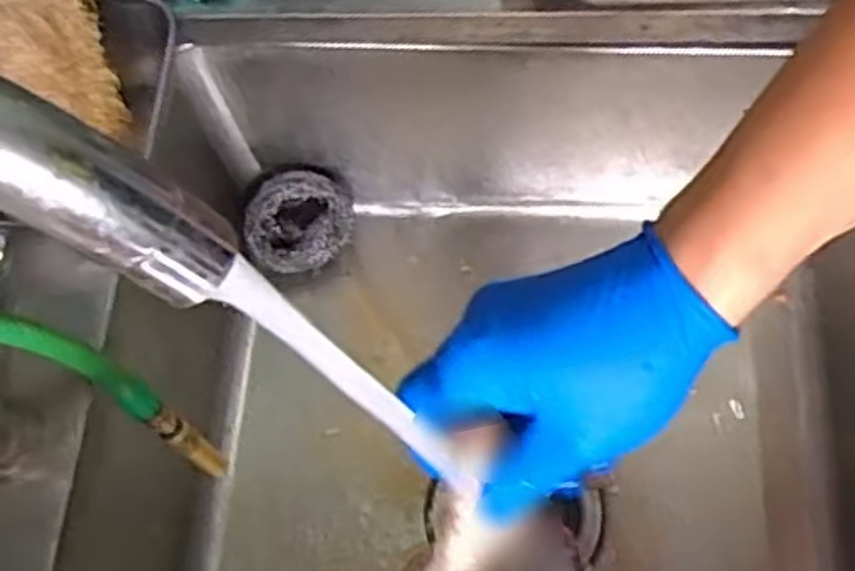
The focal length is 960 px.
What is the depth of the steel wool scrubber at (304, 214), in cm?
67.1
